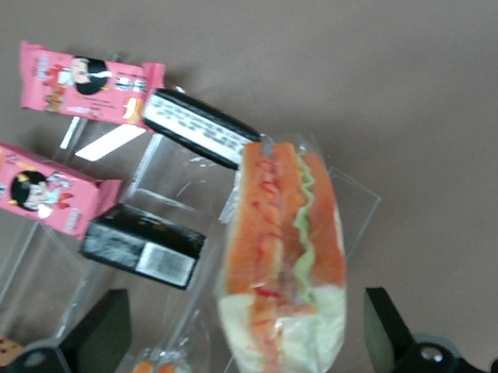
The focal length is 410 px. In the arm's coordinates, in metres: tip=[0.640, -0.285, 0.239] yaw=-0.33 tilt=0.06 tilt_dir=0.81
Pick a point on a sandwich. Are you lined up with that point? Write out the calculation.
Sandwich: at (284, 264)
Going straight down, the gripper lands at: (250, 293)
Offset right in the picture: about 0.013 m
Offset up in the picture: about 0.009 m
Picture right, in the arm's axes = (cos(yaw), sin(yaw)) = (cos(-0.33), sin(-0.33)) = (0.946, -0.324)
Picture up, in the arm's axes = (-sin(yaw), cos(yaw)) = (0.324, 0.946)
Move = offset right * picture right + offset up * picture up = 0.013 * (0.946, -0.324) + 0.009 * (0.324, 0.946) = (0.015, 0.004) m
Goal = tip + move = (0.640, -0.285) + (0.015, 0.004) = (0.655, -0.281) m
Distance to move = sqrt(0.015^2 + 0.004^2) = 0.016 m
Lined up (within 0.02 m)? 0.016 < 0.02, so yes
